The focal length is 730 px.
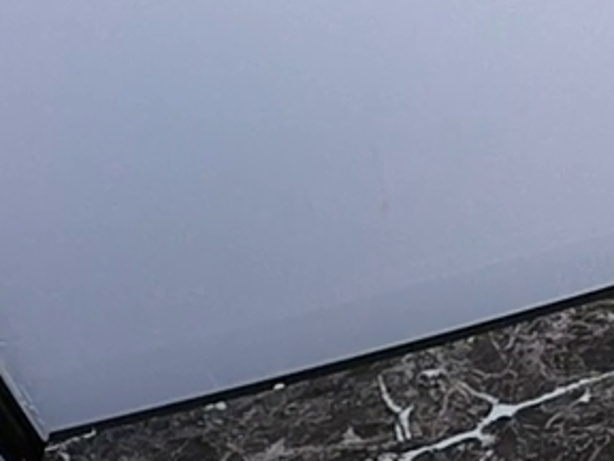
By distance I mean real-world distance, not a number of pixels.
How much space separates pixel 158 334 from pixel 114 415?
95 millimetres

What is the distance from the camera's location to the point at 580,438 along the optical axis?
0.429m

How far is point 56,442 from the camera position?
566 mm

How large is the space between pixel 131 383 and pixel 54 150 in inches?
8.15

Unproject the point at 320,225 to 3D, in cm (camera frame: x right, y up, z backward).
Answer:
(1.0, 0.4, -53.1)

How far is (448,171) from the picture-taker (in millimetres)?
521

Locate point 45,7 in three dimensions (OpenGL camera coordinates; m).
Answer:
(-0.169, 0.147, -0.443)

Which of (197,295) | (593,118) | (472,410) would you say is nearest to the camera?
(472,410)

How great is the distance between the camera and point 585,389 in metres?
0.465

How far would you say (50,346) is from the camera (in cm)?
56.1

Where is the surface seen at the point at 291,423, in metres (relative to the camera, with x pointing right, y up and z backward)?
(-0.012, -0.139, -0.518)

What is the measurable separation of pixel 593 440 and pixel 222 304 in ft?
0.946

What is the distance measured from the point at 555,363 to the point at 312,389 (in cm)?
18.2

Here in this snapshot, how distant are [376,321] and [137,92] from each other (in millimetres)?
253

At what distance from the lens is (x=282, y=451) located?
493 mm

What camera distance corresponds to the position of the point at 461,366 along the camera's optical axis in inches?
20.49

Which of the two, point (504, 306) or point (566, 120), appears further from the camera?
point (504, 306)

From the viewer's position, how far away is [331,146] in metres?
0.505

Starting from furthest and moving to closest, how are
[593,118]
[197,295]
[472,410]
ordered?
[197,295] > [593,118] > [472,410]

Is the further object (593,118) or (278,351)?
(278,351)

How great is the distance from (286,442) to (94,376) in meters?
0.181

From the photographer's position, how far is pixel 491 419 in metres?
0.467
